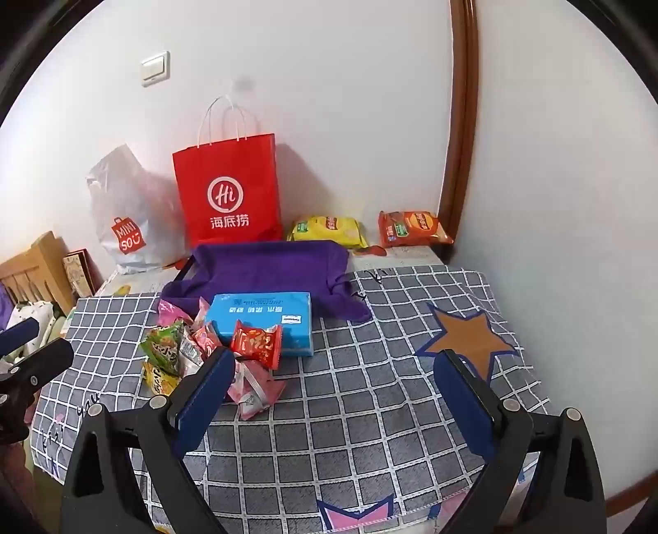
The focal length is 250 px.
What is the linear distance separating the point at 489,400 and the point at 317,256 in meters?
0.51

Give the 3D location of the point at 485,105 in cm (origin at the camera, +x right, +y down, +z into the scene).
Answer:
(37.4, -43.0, 43.0)

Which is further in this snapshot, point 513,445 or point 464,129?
point 464,129

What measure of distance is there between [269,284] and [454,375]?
434 mm

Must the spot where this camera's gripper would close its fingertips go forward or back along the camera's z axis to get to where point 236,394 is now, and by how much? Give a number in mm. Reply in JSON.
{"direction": "forward", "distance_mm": 133}

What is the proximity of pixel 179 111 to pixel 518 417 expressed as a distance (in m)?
0.75

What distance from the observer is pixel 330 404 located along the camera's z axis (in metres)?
0.29

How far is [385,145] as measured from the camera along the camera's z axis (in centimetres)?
58.0

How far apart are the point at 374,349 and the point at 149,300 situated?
0.45 m

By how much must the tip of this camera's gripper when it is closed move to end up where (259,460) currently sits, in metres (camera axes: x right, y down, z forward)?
(-0.085, 0.166, 0.095)

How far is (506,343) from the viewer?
0.35 meters

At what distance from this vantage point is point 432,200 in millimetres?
684

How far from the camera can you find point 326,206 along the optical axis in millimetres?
665

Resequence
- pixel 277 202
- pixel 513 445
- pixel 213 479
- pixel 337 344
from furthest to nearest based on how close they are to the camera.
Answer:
pixel 277 202
pixel 337 344
pixel 213 479
pixel 513 445

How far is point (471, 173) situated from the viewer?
56.7 cm

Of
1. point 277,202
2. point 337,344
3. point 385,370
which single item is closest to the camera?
point 385,370

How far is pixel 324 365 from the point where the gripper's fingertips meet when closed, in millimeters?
228

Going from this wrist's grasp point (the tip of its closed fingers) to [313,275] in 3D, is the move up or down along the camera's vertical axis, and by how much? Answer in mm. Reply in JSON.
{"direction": "up", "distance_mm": 45}

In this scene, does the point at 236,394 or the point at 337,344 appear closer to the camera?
the point at 236,394

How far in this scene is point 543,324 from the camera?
368 millimetres

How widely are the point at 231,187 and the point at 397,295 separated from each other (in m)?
0.41

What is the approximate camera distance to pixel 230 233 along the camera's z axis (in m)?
0.55

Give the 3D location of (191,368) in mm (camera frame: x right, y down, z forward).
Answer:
(-183, 113, 273)

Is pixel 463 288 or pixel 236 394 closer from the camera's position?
pixel 236 394

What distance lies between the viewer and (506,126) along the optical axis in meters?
0.39

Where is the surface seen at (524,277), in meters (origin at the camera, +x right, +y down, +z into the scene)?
(0.401, -0.005, 0.427)

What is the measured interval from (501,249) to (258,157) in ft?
1.88
